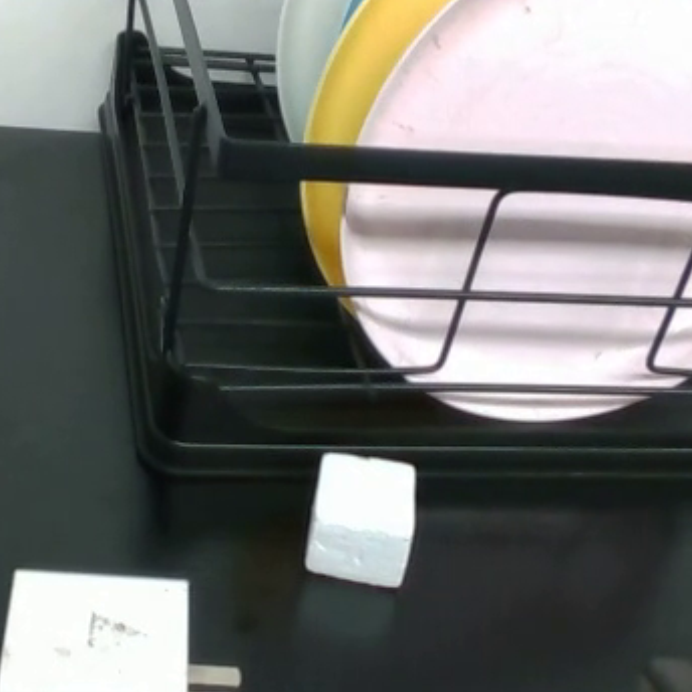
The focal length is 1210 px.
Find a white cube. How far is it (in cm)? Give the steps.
Pixel: (363, 517)
Edges: (353, 581), (373, 458)
Size in pixels = √((373 − 353)² + (581 − 458)²) = 125 px
Real size ≈ 4.5 cm
Depth = focal length × real size ÷ size in pixels = 1210 × 4.5 ÷ 125 = 43.6 cm
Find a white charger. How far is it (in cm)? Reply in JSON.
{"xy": [95, 660], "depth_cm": 34.4}
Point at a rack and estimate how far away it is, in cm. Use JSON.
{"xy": [220, 377], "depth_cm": 48.6}
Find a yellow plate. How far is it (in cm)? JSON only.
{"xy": [369, 89], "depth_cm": 43.6}
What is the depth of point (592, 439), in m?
0.486
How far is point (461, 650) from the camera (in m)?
0.405
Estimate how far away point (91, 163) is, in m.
0.638
